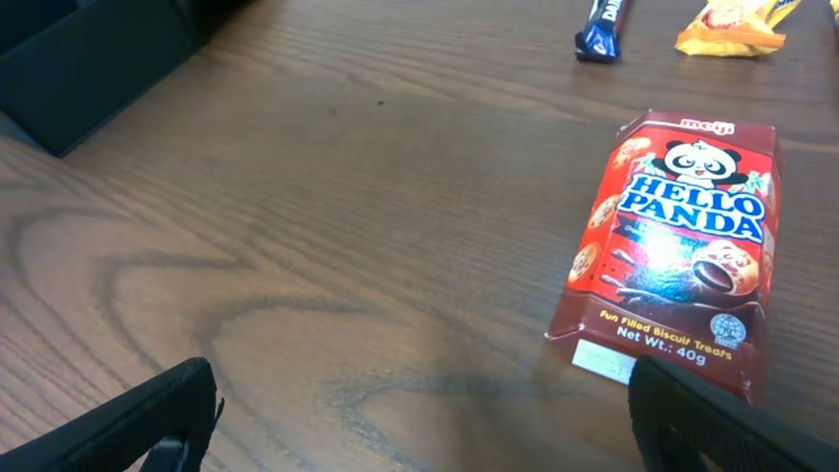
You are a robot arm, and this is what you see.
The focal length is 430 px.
### To come at the yellow snack pack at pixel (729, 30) from its side facing away from the gripper, should you approach it from its right or left, in the camera's view?
right

### Should the camera pan left to bring the yellow snack pack to the centre of the shot?
no

